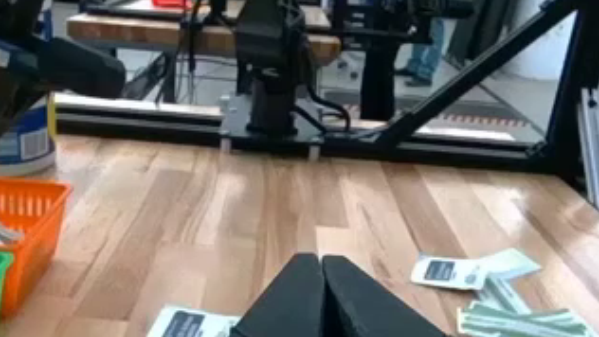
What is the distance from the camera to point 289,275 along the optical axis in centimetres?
9.6

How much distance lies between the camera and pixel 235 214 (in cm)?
57.6

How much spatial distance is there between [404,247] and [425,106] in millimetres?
266

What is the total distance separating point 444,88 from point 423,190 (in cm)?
14.9

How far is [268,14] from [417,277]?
34.5cm

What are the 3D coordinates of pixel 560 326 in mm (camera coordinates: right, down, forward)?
(185, 113, 440)

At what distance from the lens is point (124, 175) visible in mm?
644

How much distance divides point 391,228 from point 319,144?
20.6cm

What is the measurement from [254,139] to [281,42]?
0.401 ft

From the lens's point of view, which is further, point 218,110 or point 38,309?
point 218,110

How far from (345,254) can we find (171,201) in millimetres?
183

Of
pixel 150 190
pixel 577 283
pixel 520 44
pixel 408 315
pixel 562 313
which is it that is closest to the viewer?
pixel 408 315

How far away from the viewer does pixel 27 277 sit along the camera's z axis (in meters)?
0.407

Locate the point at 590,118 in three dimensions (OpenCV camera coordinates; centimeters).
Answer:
(33.8, -5.8, 72.9)

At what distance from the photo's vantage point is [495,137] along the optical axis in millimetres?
804

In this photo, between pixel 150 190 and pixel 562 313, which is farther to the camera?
pixel 150 190

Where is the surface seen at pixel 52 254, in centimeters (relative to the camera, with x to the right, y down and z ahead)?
(-18.9, 6.6, 45.8)

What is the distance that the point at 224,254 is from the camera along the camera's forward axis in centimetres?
50.0

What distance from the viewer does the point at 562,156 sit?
0.755m

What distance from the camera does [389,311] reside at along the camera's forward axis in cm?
8.1

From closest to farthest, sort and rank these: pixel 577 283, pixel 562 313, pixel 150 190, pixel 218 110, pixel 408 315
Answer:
1. pixel 408 315
2. pixel 562 313
3. pixel 577 283
4. pixel 150 190
5. pixel 218 110

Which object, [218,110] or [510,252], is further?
[218,110]

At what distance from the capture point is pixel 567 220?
0.633m
